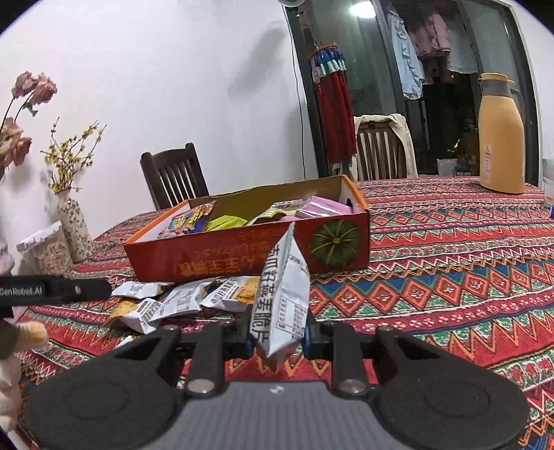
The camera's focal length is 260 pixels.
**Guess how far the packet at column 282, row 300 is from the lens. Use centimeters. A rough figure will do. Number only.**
10

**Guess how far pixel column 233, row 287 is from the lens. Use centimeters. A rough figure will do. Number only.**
29

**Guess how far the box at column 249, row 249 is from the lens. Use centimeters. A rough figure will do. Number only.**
30

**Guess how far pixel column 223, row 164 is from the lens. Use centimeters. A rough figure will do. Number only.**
168

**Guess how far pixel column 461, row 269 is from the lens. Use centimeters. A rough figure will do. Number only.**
25

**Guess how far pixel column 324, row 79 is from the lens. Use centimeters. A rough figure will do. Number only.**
130

